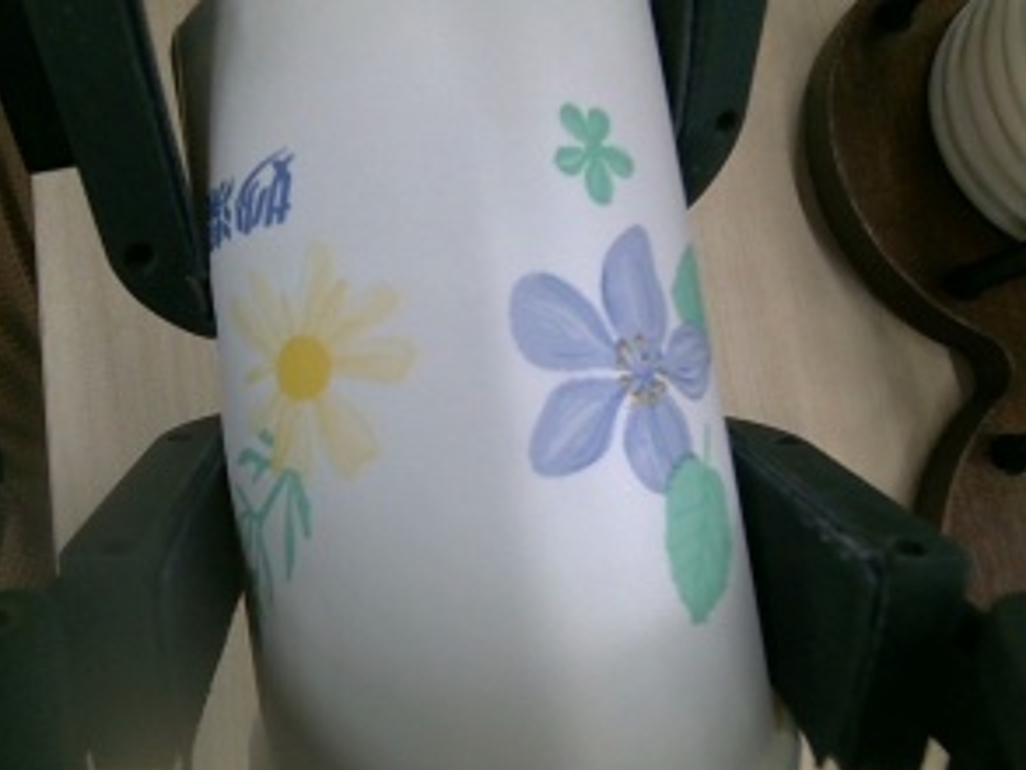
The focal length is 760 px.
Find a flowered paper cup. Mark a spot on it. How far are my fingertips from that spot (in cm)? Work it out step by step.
Where the fingertips would meet: at (464, 463), depth: about 11.2 cm
Flowered paper cup: at (513, 673), depth: about 5.5 cm
Forward = object depth - fingertip depth = 5.5 - 11.2 = -5.7 cm
Right of the fingertips: about -0.1 cm
Down from the fingertips: about 1.2 cm
Distance = sqrt(forward^2 + right^2 + down^2) = sqrt((-5.7)^2 + (-0.1)^2 + 1.2^2) = 5.8 cm
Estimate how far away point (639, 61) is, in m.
0.06
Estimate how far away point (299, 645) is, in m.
0.06
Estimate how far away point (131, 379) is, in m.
0.17
